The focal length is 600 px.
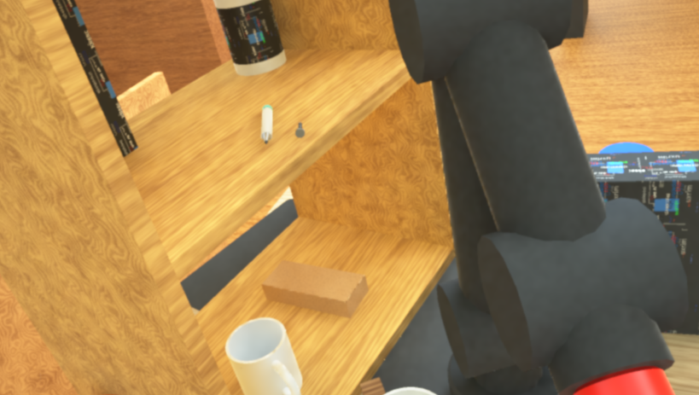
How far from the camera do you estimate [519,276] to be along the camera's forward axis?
0.386 metres

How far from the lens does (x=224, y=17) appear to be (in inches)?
29.43

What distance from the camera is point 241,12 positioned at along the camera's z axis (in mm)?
737

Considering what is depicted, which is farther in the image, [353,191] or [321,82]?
[353,191]

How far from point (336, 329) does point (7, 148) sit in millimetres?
465

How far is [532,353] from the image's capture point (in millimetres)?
388

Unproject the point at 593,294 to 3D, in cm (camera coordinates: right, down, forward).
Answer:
(15.5, 6.2, 38.2)

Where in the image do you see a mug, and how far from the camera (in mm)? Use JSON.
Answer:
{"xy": [267, 368], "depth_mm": 666}

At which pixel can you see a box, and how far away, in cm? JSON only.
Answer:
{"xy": [316, 287], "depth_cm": 82.1}

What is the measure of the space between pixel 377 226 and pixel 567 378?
1.888ft

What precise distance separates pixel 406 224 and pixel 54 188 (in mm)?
558

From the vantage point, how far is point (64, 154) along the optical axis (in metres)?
0.405

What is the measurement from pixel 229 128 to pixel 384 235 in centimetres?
37.6

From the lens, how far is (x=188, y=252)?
45.9 centimetres

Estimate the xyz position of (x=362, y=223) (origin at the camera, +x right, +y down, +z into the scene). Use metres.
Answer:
(0.020, 0.041, 0.961)

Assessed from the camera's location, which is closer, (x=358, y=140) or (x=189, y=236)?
(x=189, y=236)

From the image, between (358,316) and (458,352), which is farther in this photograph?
(358,316)

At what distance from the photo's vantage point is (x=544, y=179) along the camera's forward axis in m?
0.400

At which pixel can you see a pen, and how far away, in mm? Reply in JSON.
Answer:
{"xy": [266, 124], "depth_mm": 606}

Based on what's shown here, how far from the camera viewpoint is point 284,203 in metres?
1.125
